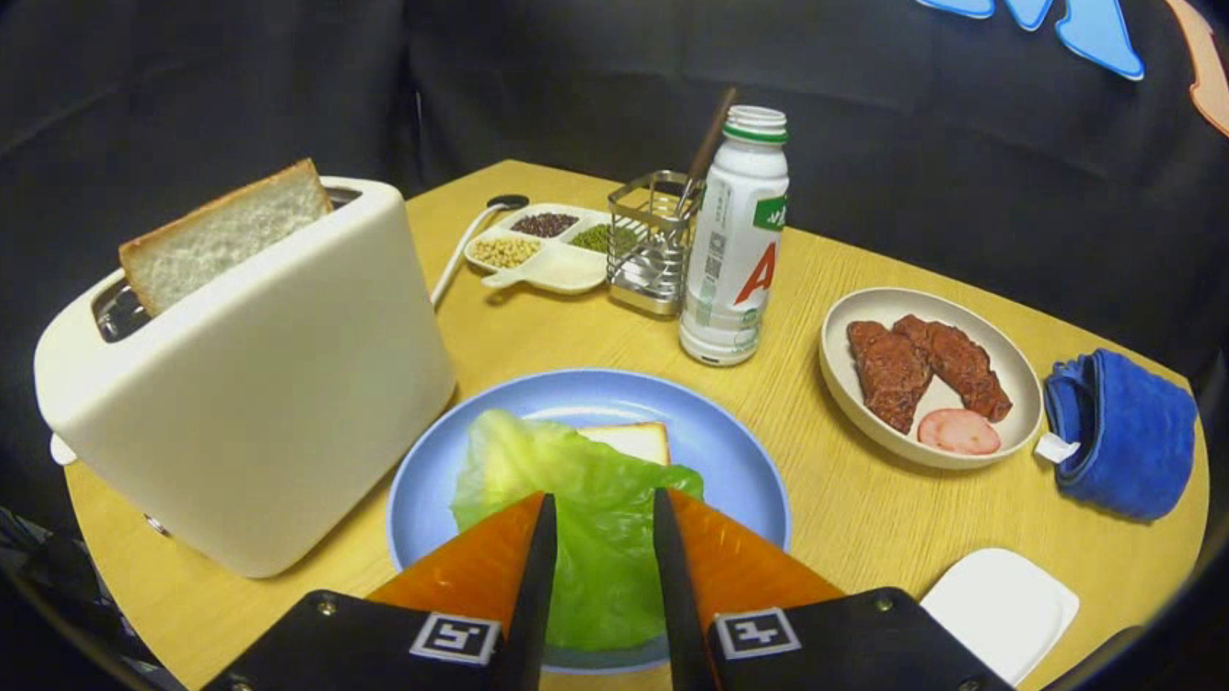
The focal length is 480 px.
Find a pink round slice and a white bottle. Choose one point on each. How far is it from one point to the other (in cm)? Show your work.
Pink round slice: at (960, 432), depth ≈ 26.3 cm
White bottle: at (734, 240), depth ≈ 29.5 cm
Offset in the image plane ≈ 22.9 cm
Depth offset = 29.5 − 26.3 = 3.2 cm
Total distance = √(offset in the image plane² + depth offset²) = √(22.9² + 3.2²) = 23.1 cm
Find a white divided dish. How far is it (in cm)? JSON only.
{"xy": [545, 250], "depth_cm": 48.6}
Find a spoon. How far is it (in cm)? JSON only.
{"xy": [507, 202], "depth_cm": 62.1}
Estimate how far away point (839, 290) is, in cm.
45.2
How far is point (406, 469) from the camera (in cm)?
23.6
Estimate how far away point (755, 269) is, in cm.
30.6
